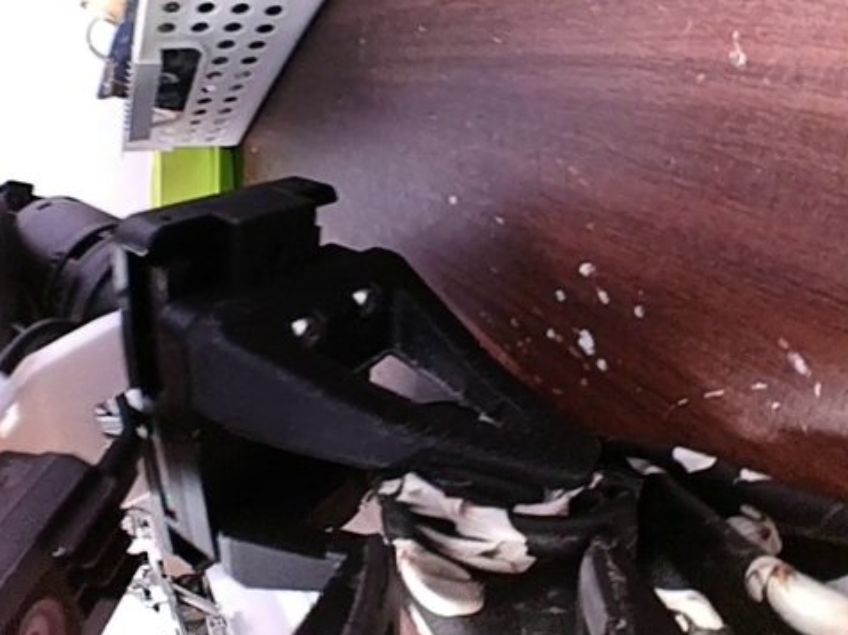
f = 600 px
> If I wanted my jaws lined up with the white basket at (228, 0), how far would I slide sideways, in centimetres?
left by 10.7 cm
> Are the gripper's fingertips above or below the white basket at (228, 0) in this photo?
below
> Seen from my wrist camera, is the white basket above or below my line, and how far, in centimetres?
up by 8.8 cm
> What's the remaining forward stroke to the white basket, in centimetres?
approx. 18.5 cm
